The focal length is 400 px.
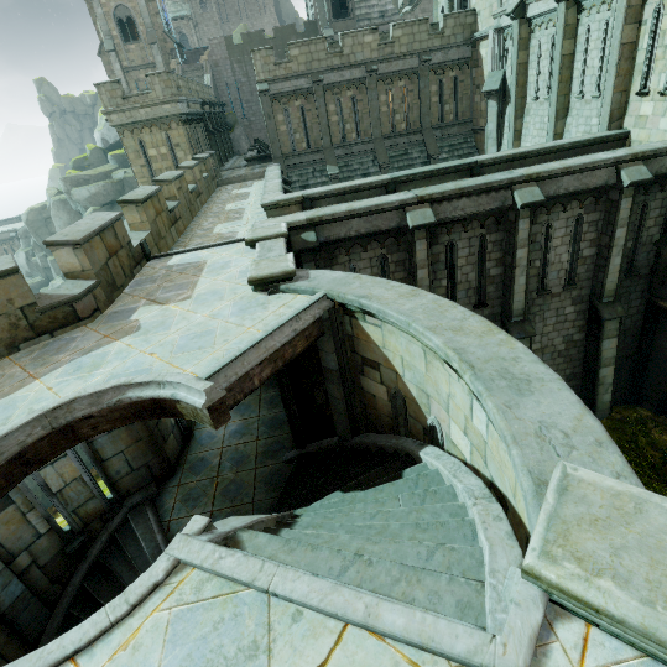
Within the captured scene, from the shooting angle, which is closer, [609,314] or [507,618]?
[507,618]

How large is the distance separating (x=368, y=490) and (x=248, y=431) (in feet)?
20.6

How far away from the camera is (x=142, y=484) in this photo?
9507 mm

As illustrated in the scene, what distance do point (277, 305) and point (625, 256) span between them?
1286 cm

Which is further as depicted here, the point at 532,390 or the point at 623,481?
the point at 532,390

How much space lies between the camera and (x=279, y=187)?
1586 centimetres

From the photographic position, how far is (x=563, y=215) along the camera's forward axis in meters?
12.4

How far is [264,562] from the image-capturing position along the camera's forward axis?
9.87ft

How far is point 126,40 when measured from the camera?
41.6 m

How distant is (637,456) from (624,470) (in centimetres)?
1415

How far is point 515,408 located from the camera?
3.84 metres

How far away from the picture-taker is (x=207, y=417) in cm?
530

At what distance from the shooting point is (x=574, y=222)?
1258 cm

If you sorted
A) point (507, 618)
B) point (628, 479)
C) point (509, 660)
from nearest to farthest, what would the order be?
point (509, 660) < point (507, 618) < point (628, 479)

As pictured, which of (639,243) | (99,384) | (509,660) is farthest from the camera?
(639,243)

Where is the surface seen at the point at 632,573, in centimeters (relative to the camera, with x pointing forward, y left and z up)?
(230, -169, -135)

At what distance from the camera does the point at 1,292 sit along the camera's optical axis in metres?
6.66

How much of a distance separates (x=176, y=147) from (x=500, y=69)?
18697 mm

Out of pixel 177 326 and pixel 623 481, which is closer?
pixel 623 481

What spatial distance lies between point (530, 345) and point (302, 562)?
12737 millimetres

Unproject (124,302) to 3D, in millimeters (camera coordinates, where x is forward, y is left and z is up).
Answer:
(8326, 4416, 673)

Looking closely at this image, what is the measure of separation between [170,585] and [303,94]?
84.2 feet

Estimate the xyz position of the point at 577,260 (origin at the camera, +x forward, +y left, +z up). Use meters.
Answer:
(13.24, -8.19, 2.48)
